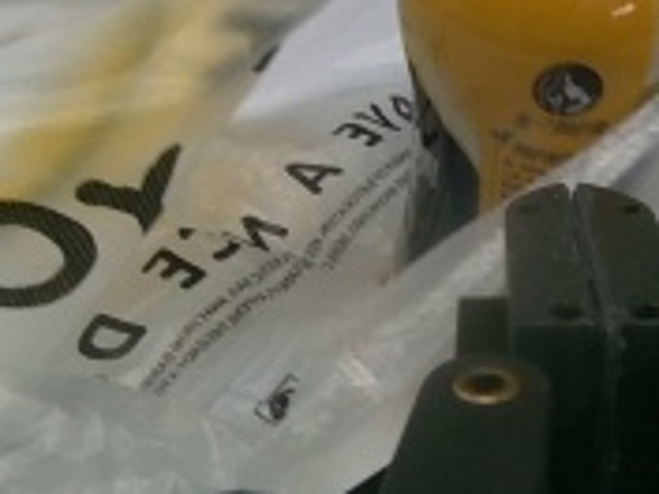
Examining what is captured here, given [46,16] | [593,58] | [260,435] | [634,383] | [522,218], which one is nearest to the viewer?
[634,383]

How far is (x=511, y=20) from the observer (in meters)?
0.124

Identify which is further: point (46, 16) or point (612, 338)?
point (46, 16)

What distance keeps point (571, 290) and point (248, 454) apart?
0.136 metres

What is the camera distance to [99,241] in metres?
0.256

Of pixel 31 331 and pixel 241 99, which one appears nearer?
pixel 31 331

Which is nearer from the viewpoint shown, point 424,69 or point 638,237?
point 638,237

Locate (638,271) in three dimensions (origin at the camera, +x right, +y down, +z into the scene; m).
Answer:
(0.033, 0.003, 0.084)

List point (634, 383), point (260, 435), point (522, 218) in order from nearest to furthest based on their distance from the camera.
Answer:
point (634, 383)
point (522, 218)
point (260, 435)

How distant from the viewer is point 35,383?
0.739 feet

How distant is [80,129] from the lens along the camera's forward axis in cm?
29.0

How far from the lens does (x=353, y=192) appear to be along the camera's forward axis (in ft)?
0.849

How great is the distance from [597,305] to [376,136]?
202 millimetres

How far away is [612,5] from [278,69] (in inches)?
7.94

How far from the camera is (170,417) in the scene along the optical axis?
0.698 ft

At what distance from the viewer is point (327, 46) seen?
0.320 m

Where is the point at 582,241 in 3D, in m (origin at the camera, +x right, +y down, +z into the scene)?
(0.030, -0.001, 0.092)

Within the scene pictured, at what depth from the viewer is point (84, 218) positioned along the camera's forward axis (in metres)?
0.263

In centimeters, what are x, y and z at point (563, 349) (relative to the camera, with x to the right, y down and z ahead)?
(2.3, 1.0, 7.6)

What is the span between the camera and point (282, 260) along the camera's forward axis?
0.244m

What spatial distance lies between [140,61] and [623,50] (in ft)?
0.747

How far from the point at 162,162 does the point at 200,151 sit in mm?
12

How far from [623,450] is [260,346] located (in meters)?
0.159
